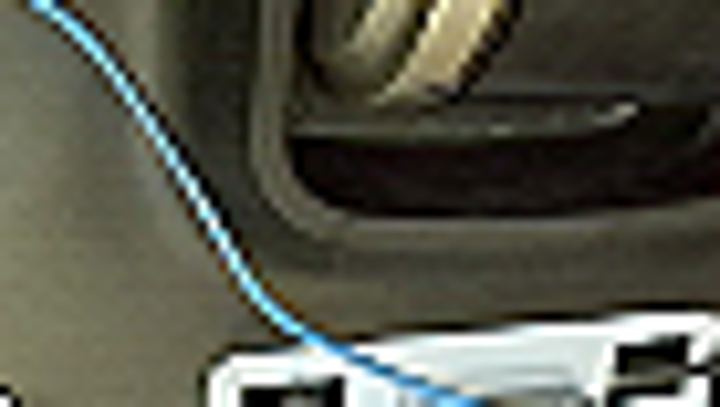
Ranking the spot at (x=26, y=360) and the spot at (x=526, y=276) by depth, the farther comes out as the spot at (x=526, y=276).
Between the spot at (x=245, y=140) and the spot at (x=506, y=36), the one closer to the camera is the spot at (x=506, y=36).
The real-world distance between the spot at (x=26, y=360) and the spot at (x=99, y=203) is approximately 0.060 m.
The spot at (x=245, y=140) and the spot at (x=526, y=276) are 0.131 m apart.
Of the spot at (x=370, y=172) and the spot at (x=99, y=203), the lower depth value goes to the spot at (x=99, y=203).
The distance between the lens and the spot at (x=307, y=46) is 0.290 m.
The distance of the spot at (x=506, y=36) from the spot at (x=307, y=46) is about 0.068 m.
